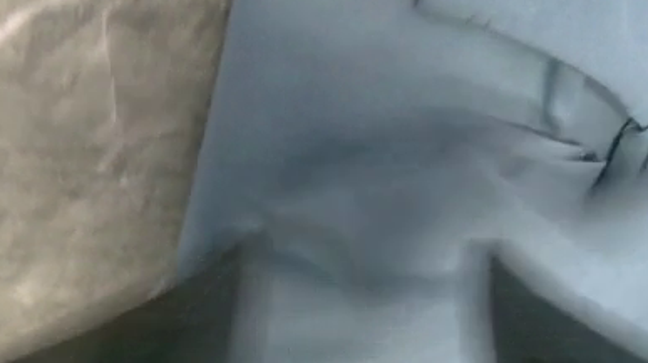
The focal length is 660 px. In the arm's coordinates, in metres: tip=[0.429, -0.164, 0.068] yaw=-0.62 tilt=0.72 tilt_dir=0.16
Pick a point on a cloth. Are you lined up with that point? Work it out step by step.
Cloth: pixel (401, 127)
Where the gripper would land if it went straight down: (274, 173)
Gap right in the picture ~ 0.042 m
Gap up in the picture ~ 0.007 m
Picture right, in the arm's axes = (cos(yaw), sin(yaw)) = (cos(-0.62), sin(-0.62)) = (0.814, -0.581)
Picture up, in the arm's axes = (-sin(yaw), cos(yaw)) = (0.581, 0.814)
Move = gap right * picture right + gap up * picture up = 0.042 * (0.814, -0.581) + 0.007 * (0.581, 0.814) = (0.038, -0.019) m
Goal = tip + move = (0.429, -0.164) + (0.038, -0.019) = (0.467, -0.183) m
Length of the move = sqrt(0.038**2 + (-0.019)**2) = 0.042 m
Lined up (within 0.02 m)? 0.042 >= 0.02, so no
